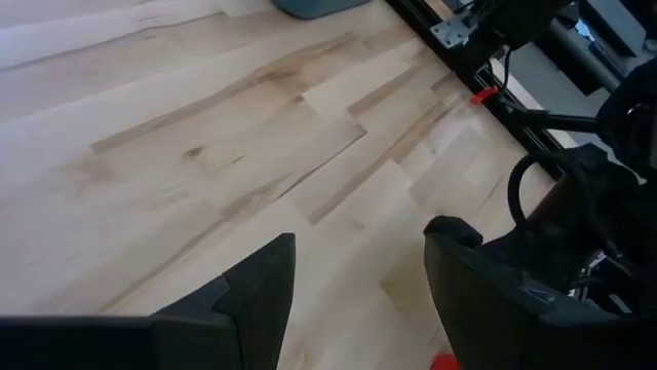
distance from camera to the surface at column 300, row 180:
35.5 cm
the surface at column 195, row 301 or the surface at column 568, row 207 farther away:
the surface at column 568, row 207
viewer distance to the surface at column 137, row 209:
27.2 cm
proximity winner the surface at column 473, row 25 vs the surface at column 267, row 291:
the surface at column 267, row 291
